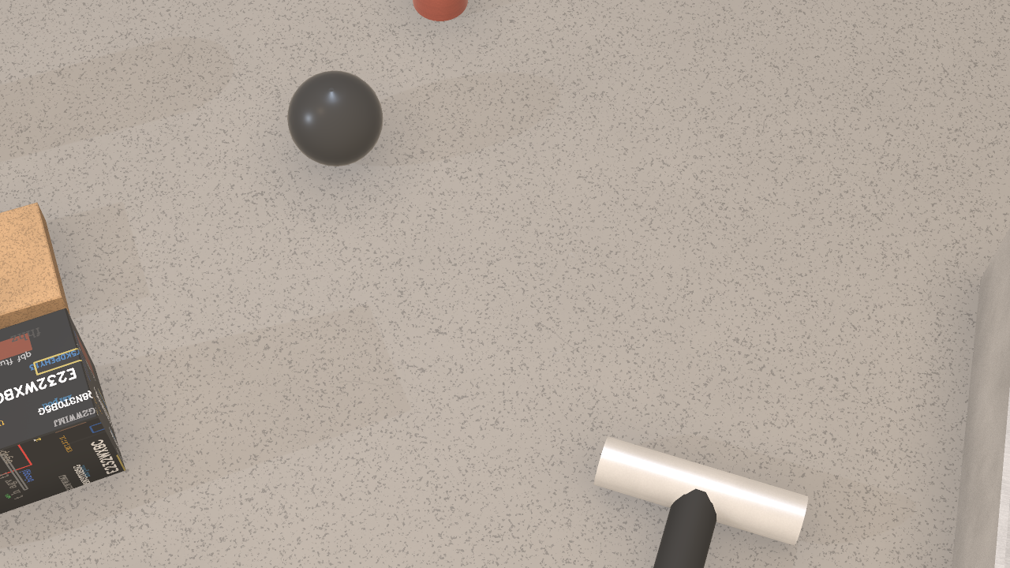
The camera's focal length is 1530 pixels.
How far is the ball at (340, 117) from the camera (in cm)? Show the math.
True size ≈ 5.5 cm
Edge pixels: (288, 125), (381, 111)
Apparent size = sqrt((381 - 288)^2 + (125 - 111)^2) = 94 px
Distance = focal length * true size / apparent size = 1530 * 5.5 / 94 = 89.5 cm
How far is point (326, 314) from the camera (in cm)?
88.0
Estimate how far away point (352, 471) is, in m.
0.832
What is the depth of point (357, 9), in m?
0.991
